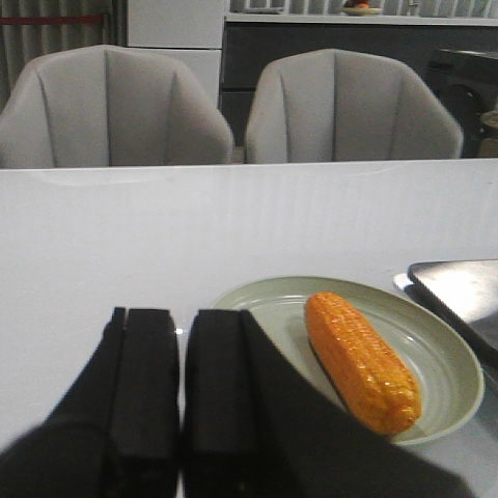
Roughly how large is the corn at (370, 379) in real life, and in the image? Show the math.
Physical size ≈ 12.2 cm
Edge pixels: (309, 297), (407, 427)
Size in pixels = √((407 − 309)² + (427 − 297)²) = 163 px
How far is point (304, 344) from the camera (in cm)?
40.6
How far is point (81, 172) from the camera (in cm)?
83.1
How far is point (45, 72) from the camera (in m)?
1.065
